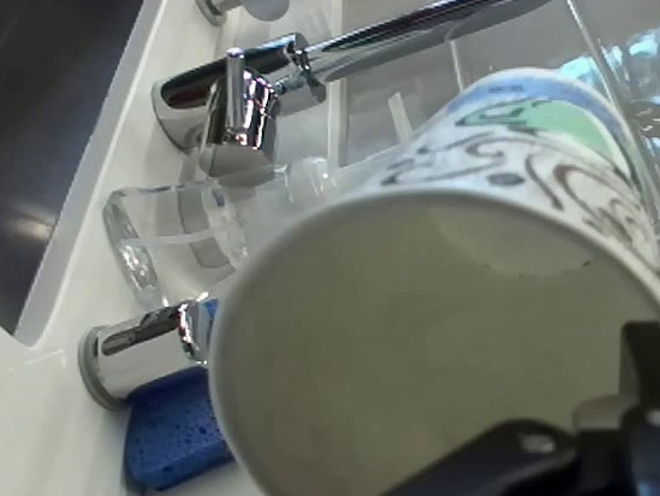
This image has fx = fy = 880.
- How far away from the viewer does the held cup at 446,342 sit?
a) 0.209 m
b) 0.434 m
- a)
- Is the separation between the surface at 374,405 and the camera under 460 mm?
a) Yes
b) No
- a)
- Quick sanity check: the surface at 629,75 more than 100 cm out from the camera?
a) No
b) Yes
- a)
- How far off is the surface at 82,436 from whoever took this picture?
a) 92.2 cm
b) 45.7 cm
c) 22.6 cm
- b)
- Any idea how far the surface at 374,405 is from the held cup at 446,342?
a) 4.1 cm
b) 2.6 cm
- b)
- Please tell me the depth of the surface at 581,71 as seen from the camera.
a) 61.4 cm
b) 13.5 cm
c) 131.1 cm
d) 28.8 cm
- a)
